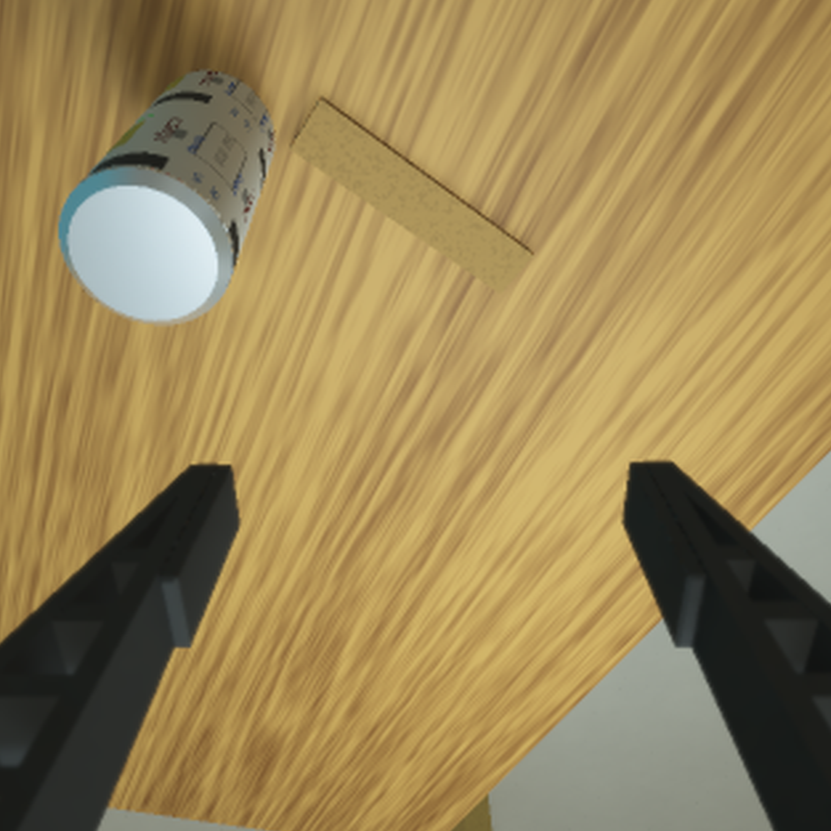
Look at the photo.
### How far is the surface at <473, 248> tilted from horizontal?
0°

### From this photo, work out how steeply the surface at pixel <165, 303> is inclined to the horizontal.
1°

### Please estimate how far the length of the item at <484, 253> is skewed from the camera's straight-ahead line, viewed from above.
50°

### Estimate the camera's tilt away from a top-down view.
37°

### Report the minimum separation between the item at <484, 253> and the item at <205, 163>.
0.7 cm

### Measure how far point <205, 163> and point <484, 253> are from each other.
16.8 cm

